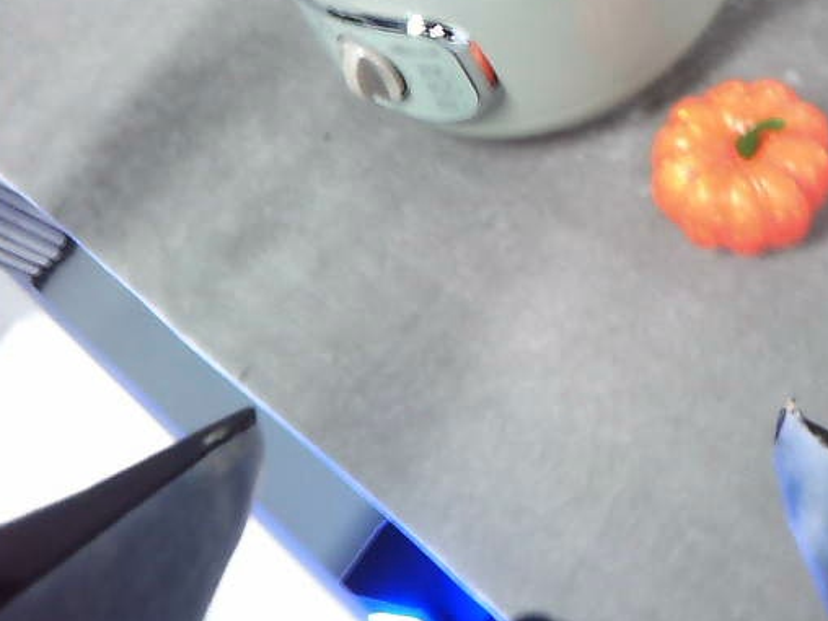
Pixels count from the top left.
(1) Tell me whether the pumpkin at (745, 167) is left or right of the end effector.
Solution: Right, as far as I can tell.
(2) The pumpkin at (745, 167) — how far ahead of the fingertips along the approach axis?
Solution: Around 0.209 m to go.
